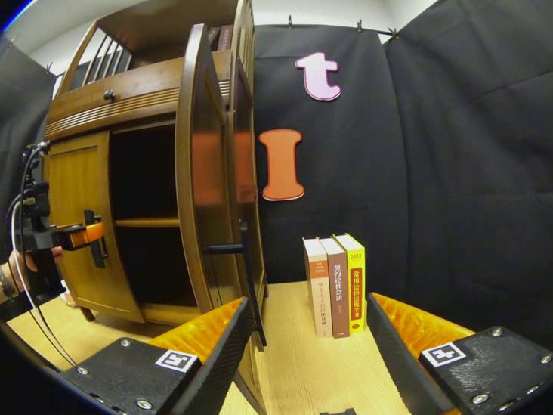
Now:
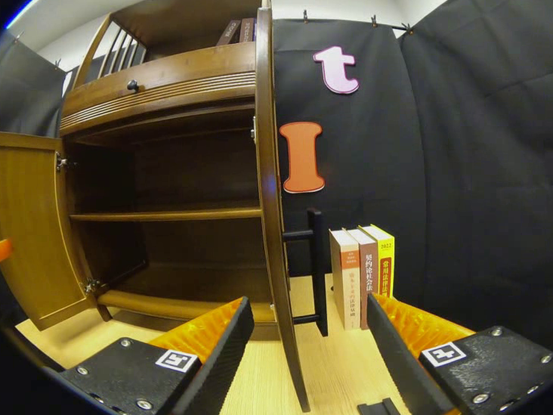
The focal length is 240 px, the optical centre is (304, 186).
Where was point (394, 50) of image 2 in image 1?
[379, 55]
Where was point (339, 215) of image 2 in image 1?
[317, 223]
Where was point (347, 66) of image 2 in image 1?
[329, 72]
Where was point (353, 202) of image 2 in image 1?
[333, 210]
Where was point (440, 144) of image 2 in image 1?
[422, 151]
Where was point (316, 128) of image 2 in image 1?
[296, 135]
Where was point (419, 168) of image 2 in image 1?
[401, 176]
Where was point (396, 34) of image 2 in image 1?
[382, 39]
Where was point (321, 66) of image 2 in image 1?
[303, 73]
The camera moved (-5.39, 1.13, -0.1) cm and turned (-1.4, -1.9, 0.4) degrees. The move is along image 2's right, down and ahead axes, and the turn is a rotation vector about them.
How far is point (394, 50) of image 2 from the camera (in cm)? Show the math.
Match in image 1: (379, 55)
Lens distortion: too large to triangulate
Depth by eye ≈ 100.6 cm
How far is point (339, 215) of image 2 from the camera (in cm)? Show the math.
Match in image 1: (317, 223)
Lens distortion: too large to triangulate
Depth by eye ≈ 101.7 cm
